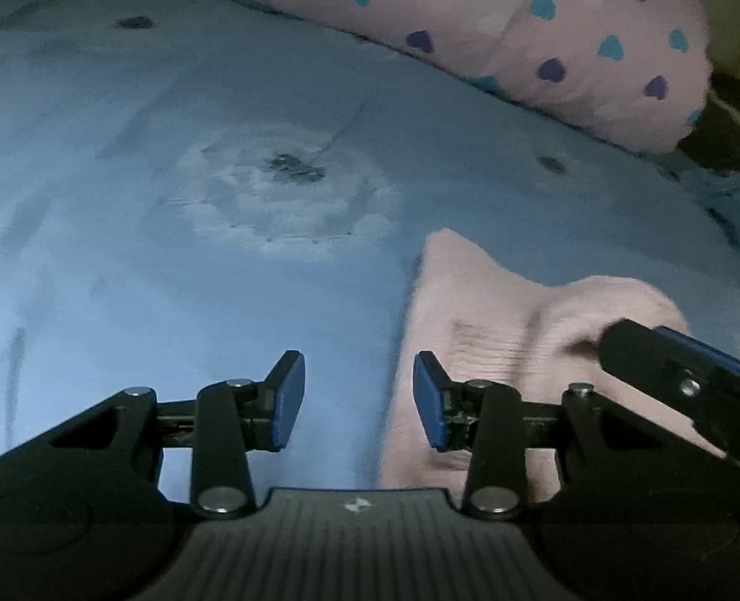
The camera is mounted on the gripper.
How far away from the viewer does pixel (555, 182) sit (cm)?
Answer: 50.5 cm from the camera.
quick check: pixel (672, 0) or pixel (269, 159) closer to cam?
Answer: Pixel (269, 159) is closer.
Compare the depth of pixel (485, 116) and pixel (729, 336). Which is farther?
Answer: Pixel (485, 116) sits farther back.
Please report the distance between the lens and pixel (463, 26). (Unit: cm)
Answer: Somewhere near 55.0 cm.
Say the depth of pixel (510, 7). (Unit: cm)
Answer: Roughly 52.3 cm from the viewpoint.
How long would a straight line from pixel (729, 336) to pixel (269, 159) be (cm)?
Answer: roughly 51.0 cm
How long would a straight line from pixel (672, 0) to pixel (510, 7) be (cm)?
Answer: Estimated: 30.2 cm.
